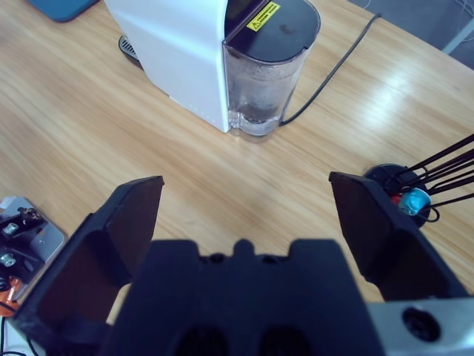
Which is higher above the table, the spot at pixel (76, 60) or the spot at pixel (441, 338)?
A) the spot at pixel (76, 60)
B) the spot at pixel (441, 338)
B
